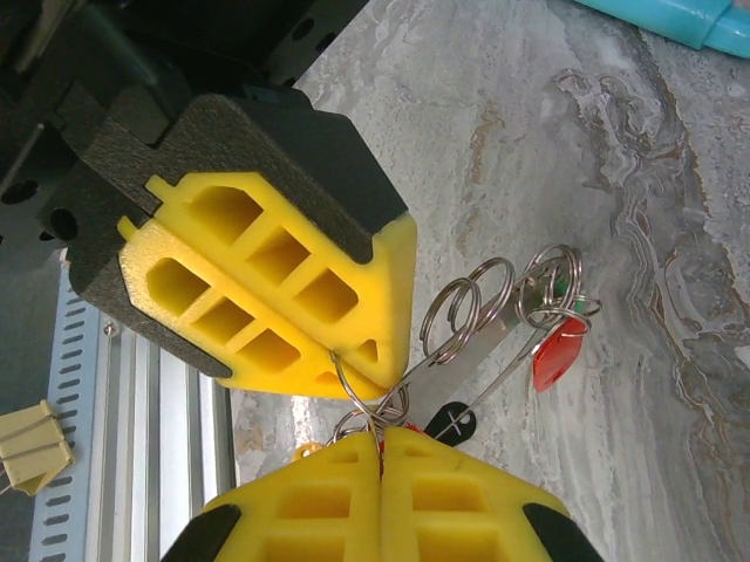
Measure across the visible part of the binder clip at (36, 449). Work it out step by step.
Real span ≈ 5.5 cm
Endpoints: (36, 405), (36, 492)
Span in pixels = 492 - 405 = 87 px
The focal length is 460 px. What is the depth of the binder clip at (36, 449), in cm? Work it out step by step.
Distance = focal length · real span / span in pixels = 460 · 5.5 / 87 = 29.1 cm
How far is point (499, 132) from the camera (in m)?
0.320
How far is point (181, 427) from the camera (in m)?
0.291
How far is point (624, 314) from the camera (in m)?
0.255
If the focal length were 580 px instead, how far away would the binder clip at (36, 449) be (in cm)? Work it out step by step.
Distance = focal length · real span / span in pixels = 580 · 5.5 / 87 = 36.7 cm
